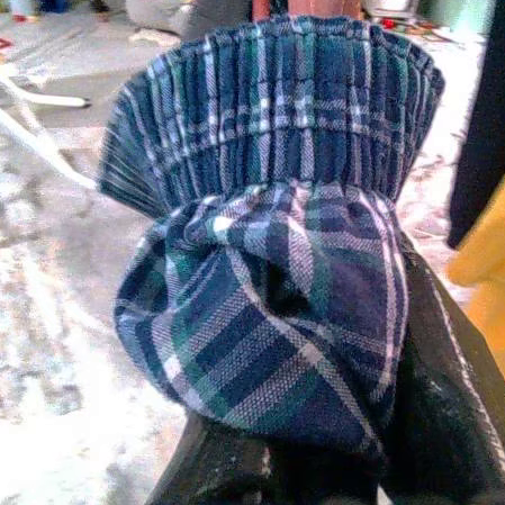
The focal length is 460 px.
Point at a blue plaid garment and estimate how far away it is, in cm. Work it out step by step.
Position in the image: (268, 140)
Edges: (225, 423), (288, 18)
Apparent size = √((288 − 225)² + (423 − 18)²) = 410 px
Physical size ≈ 6.3 cm
Depth = focal length × physical size ÷ apparent size = 460 × 6.3 ÷ 410 = 7.1 cm
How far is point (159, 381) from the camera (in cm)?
6.1
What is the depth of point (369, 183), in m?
0.079
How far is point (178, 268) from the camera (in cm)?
6.9
